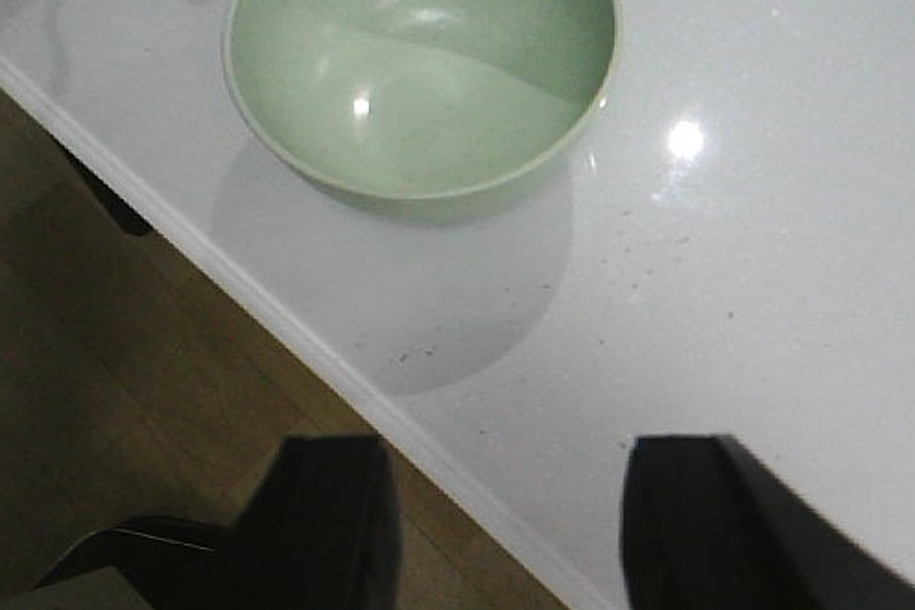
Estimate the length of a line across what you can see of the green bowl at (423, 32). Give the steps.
True size ~ 12.7 cm
Edges: (225, 39), (615, 39)
Size in the image = 615 - 225 = 390 px
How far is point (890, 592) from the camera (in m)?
0.077
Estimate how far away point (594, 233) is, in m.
0.338
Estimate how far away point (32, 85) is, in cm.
37.4
